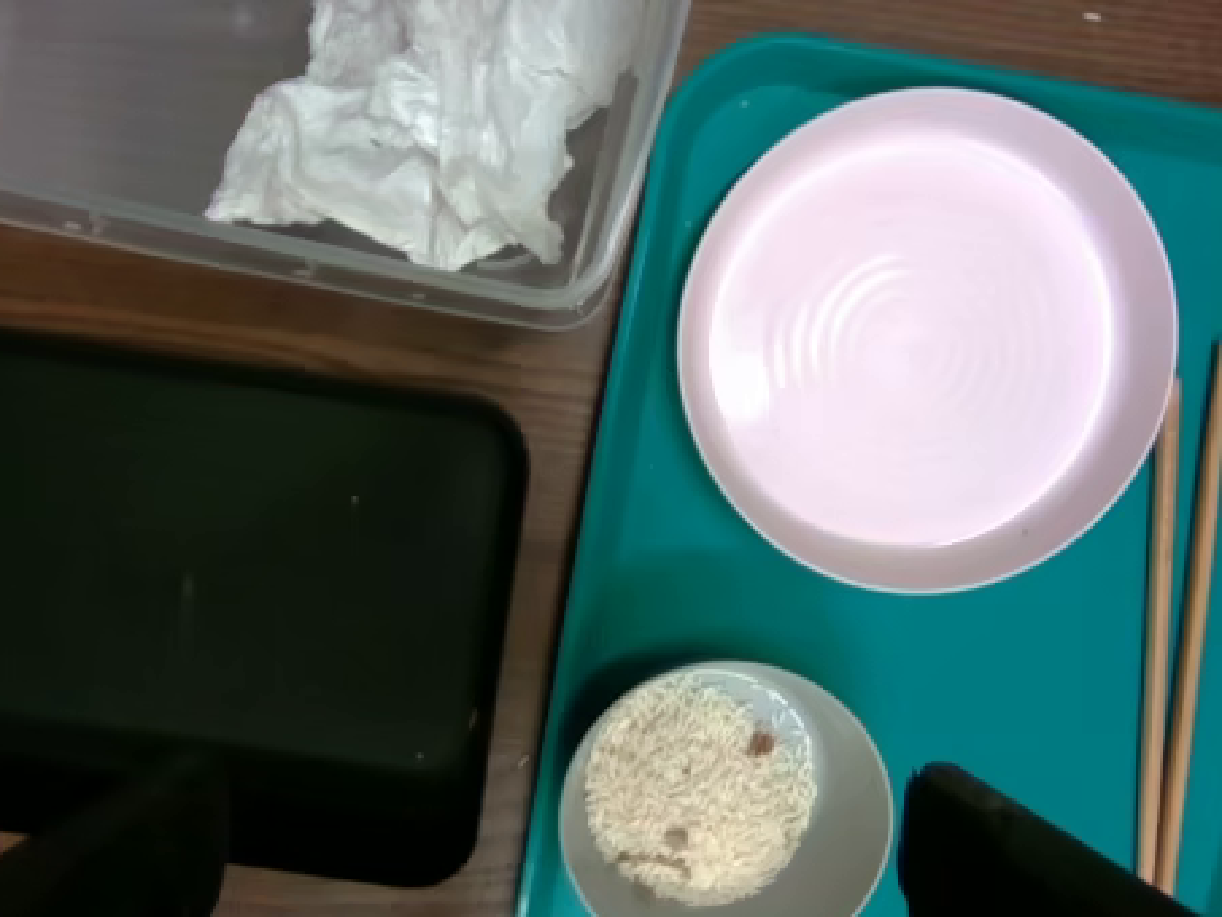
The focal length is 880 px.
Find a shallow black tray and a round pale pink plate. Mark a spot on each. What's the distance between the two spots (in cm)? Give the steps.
Shallow black tray: at (128, 556), depth ≈ 35.0 cm
Round pale pink plate: at (926, 333), depth ≈ 33.8 cm
Gap across the image ≈ 32.7 cm
Depth gap = 35.0 - 33.8 = 1.2 cm
Distance = √(gap across the image² + depth gap²) = √(32.7² + 1.2²) = 32.7 cm
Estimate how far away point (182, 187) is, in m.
0.34
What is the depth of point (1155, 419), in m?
0.33
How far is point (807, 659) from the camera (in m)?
0.36
